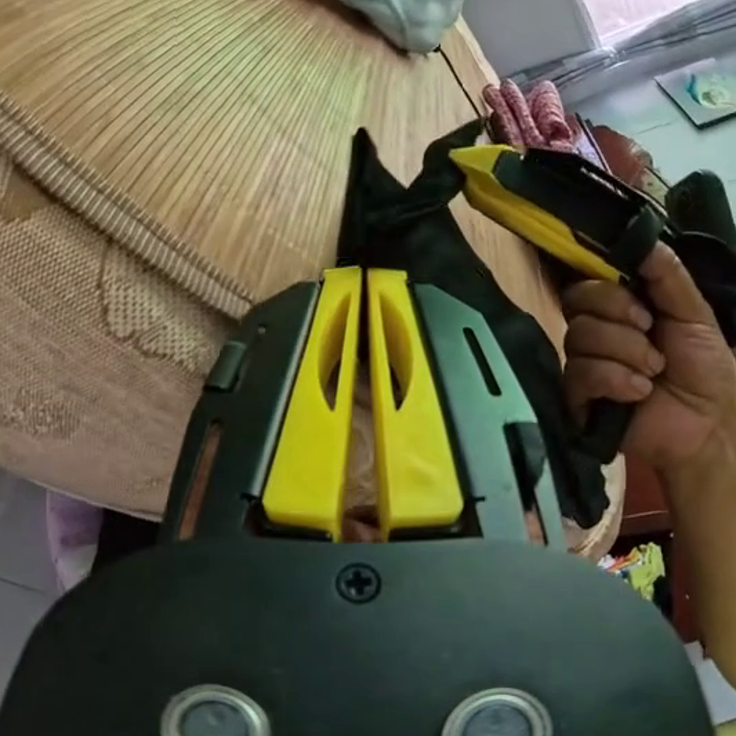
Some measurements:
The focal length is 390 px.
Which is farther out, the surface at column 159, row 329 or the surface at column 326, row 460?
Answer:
the surface at column 159, row 329
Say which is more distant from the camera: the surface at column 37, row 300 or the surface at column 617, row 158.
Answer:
the surface at column 617, row 158
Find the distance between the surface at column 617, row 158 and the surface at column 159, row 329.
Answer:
about 247.7 cm
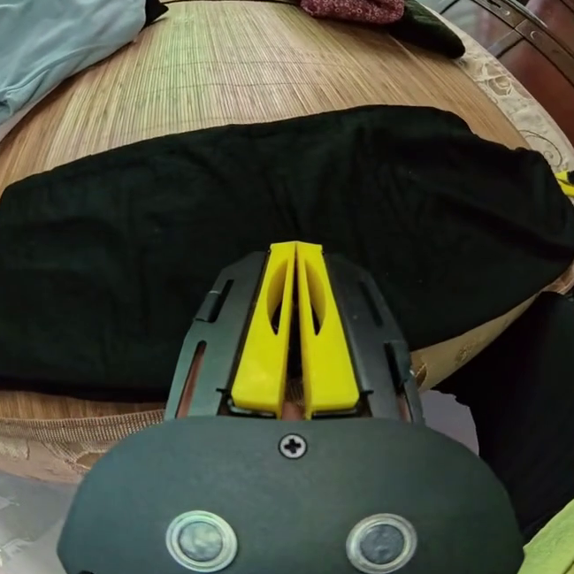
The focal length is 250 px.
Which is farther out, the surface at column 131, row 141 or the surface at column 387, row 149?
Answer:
the surface at column 387, row 149
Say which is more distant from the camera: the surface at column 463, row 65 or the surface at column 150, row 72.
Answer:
the surface at column 463, row 65
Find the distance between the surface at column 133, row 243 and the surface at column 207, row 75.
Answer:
about 26.7 cm
